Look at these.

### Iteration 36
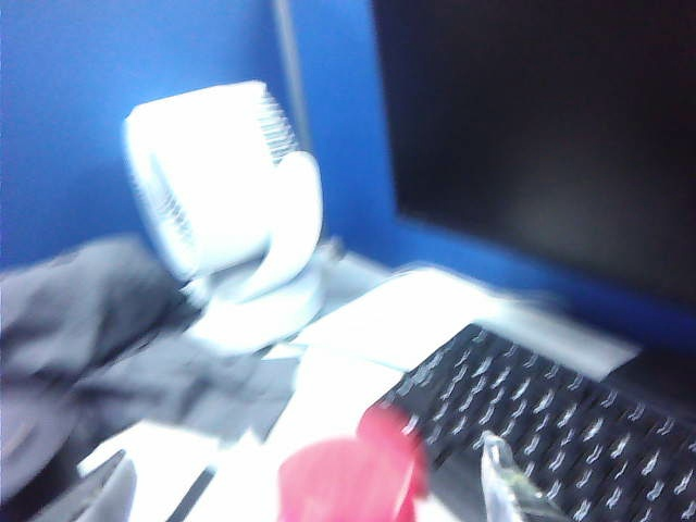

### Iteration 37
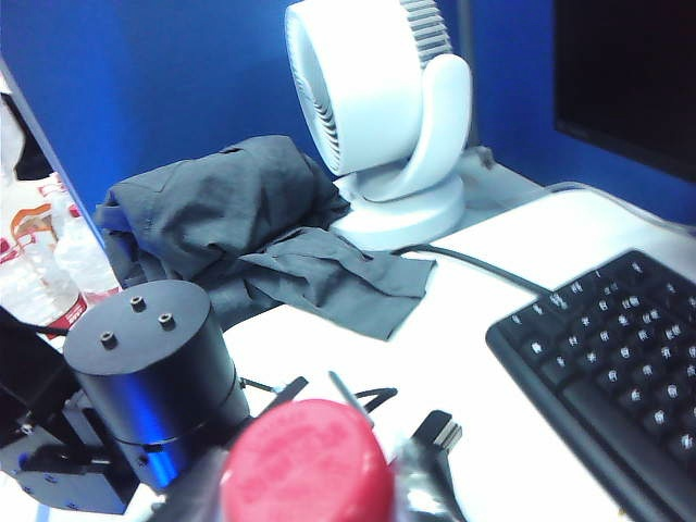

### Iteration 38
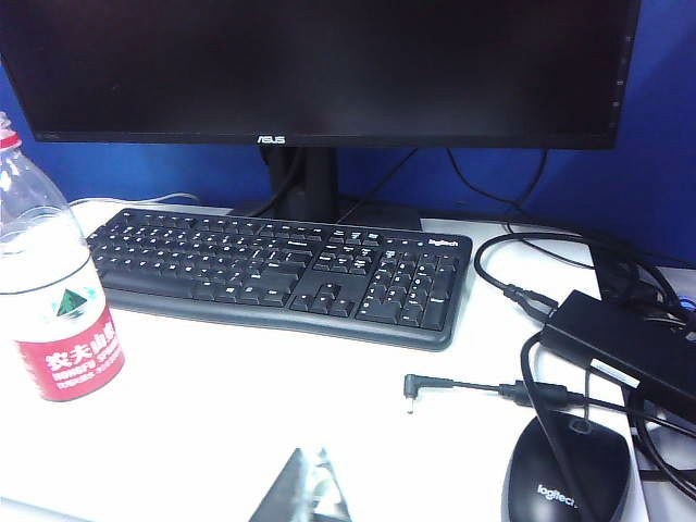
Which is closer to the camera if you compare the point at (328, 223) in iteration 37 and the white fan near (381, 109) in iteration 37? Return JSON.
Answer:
{"estimate": "white fan near (381, 109) in iteration 37"}
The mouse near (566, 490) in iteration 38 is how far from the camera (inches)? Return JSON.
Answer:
{"estimate_in": 10.3}
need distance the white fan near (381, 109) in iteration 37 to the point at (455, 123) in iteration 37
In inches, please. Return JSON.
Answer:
{"estimate_in": 3.2}
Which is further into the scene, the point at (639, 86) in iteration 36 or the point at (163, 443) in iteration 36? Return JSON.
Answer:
{"estimate": "point at (163, 443) in iteration 36"}
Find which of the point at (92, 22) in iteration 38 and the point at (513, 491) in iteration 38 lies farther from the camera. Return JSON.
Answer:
{"estimate": "point at (92, 22) in iteration 38"}
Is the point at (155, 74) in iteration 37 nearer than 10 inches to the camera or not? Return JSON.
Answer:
{"estimate": false}
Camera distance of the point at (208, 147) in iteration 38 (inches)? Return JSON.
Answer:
{"estimate_in": 26.8}
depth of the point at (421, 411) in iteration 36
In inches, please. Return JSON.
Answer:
{"estimate_in": 15.3}
